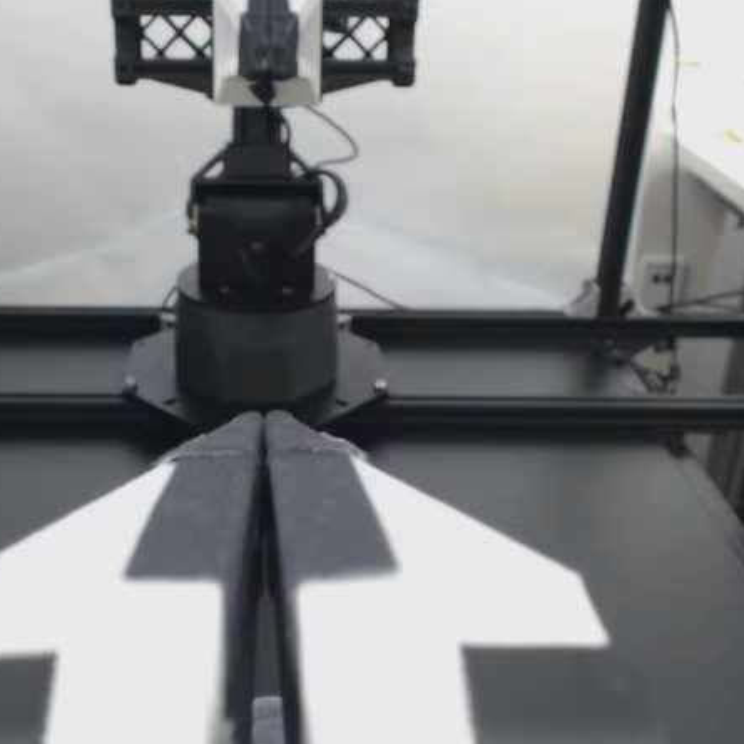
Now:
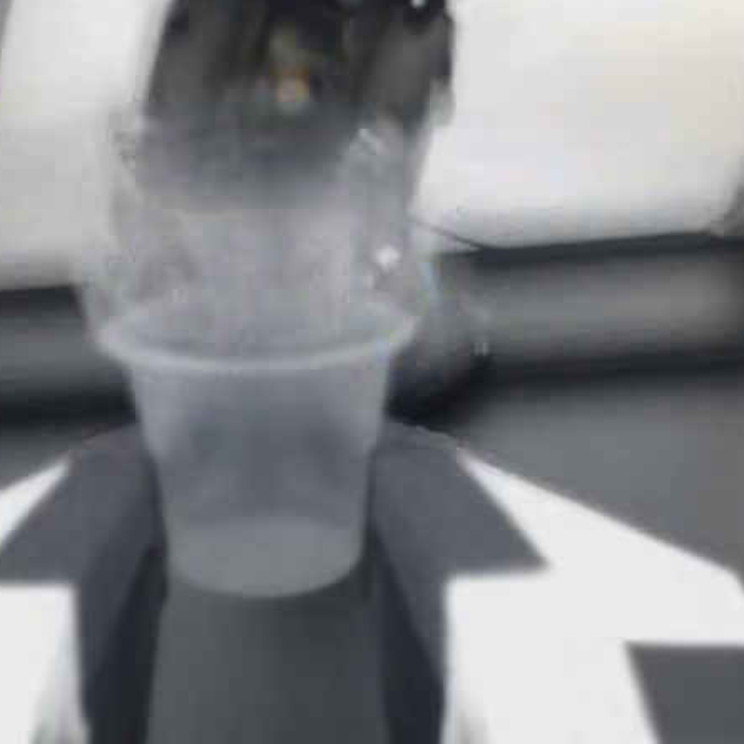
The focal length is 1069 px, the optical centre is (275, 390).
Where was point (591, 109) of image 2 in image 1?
[479, 253]
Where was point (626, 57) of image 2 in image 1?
[507, 218]
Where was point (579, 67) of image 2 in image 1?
[472, 221]
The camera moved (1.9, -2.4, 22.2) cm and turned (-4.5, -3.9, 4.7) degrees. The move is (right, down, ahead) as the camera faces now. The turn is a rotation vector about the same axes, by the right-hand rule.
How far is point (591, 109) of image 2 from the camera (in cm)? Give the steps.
Match in image 1: (479, 253)
Lens distortion: small
With the camera's turn undone = (479, 253) rotated by (4.5, 3.9, -4.7) degrees = (543, 144)
Parallax in x = 543 - 591 = -48 px
Pixels from centre = 543 - 275 = 268 px
Depth = (focal length * move right - pixels from centre * move ahead) / parallax = (1069 * 1.9 - 268 * 22.2) / (-48) = (2031.1 - 5949.6) / (-48) = -3918.5 / (-48) = 81.6 cm
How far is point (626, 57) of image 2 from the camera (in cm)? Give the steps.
Match in image 1: (507, 218)
Lens distortion: small
With the camera's turn undone = (507, 218) rotated by (4.5, 3.9, -4.7) degrees = (570, 105)
Parallax in x = 570 - 626 = -56 px
Pixels from centre = 570 - 275 = 295 px
Depth = (focal length * move right - pixels from centre * move ahead) / parallax = (1069 * 1.9 - 295 * 22.2) / (-56) = (2031.1 - 6549) / (-56) = -4517.9 / (-56) = 80.7 cm
